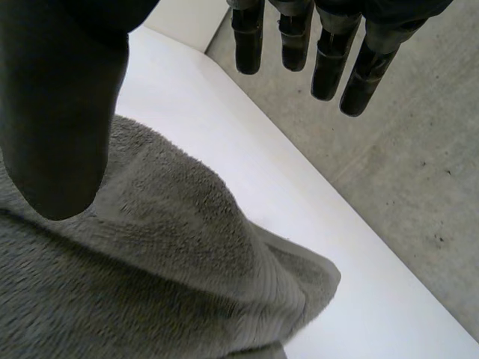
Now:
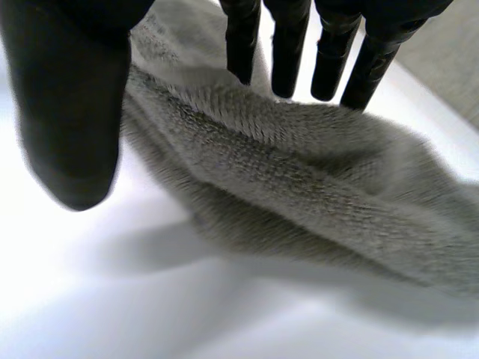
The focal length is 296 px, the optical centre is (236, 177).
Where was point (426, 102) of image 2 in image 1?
[294, 164]
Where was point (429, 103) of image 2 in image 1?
[298, 165]
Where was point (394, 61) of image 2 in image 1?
[272, 123]
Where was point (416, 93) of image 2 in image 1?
[286, 156]
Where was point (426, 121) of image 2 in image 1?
[291, 185]
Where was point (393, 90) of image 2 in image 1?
[262, 152]
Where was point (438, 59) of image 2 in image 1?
[306, 125]
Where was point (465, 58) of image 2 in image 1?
[326, 127]
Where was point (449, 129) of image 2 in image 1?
[312, 192]
